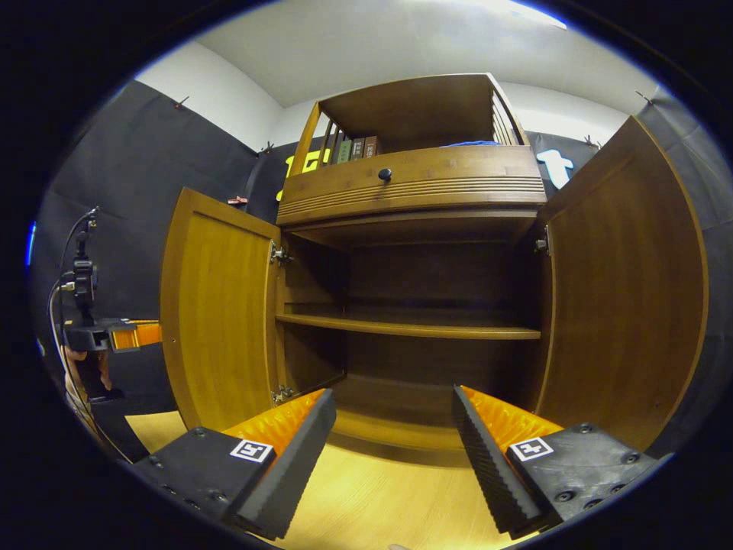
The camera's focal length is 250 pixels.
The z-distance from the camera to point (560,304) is 0.259 m.
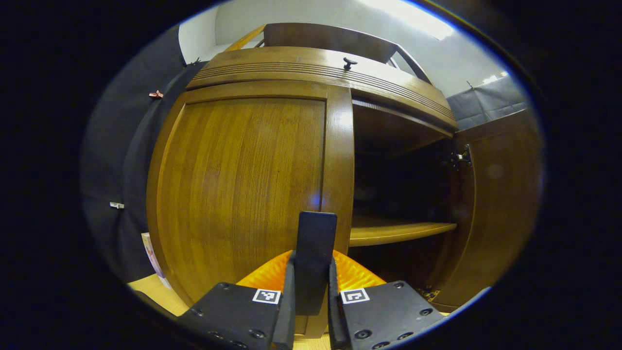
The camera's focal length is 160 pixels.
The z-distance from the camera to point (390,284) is 0.063 m.
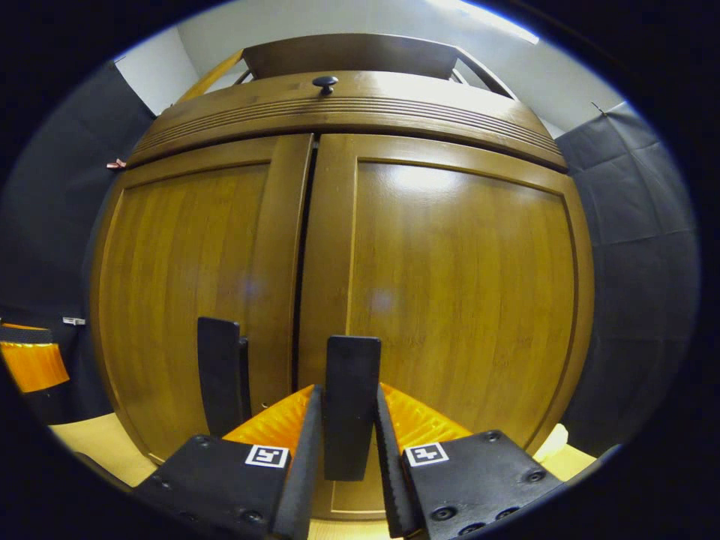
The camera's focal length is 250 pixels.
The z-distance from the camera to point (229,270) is 0.161 m.
